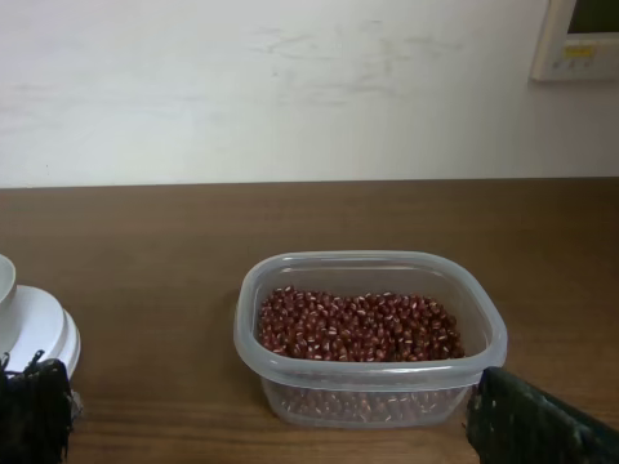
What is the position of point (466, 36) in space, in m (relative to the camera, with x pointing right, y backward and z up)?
(0.198, -0.546, 0.249)

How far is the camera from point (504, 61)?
22.25 inches

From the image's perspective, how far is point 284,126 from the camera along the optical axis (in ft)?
1.922

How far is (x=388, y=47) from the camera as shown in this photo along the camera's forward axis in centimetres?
54.6

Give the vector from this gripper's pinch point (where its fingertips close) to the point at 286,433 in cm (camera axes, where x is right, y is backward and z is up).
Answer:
(-0.7, -17.5, -9.6)

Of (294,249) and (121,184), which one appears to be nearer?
(294,249)

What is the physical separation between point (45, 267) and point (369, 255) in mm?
342

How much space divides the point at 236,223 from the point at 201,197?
3.70 inches

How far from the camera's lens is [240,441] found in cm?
26.3

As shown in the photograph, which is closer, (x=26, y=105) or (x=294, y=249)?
(x=294, y=249)

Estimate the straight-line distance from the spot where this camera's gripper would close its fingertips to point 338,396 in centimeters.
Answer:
16.2

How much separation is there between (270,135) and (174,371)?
37.4cm

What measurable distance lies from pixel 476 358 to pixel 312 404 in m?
0.096

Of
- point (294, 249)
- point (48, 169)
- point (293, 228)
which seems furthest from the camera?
point (48, 169)

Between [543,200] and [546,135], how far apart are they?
0.342 feet

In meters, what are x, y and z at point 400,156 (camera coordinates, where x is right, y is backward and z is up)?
(0.130, -0.620, 0.110)

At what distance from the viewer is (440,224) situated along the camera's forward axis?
1.706 feet

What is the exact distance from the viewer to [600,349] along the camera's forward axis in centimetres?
34.4

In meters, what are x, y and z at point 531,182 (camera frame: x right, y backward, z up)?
(0.322, -0.634, 0.072)

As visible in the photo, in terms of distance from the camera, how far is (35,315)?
301 mm

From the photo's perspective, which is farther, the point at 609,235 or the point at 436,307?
the point at 609,235

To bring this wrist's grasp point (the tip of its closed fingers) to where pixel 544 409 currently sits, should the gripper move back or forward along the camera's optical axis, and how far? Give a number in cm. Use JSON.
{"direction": "back", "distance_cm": 1.8}

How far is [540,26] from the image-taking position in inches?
21.56

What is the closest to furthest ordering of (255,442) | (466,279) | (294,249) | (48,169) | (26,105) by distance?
(255,442), (466,279), (294,249), (26,105), (48,169)

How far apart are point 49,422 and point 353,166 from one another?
0.566 meters

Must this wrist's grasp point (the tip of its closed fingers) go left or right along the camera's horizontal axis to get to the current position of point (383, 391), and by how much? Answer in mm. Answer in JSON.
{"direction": "right", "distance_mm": 46}

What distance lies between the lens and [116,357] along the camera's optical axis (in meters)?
0.320
